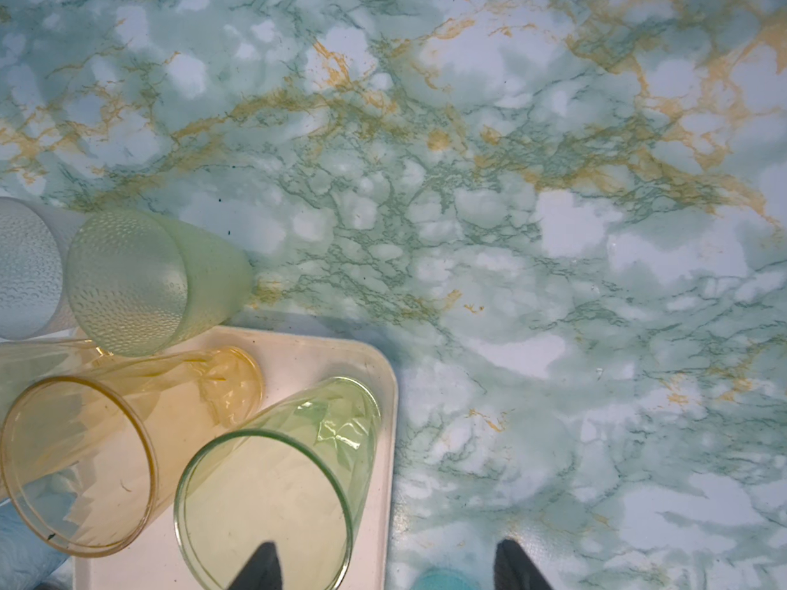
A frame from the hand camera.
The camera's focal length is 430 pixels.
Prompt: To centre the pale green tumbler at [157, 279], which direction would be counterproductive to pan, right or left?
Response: right

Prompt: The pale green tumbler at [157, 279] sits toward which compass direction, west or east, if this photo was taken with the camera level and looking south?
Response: east

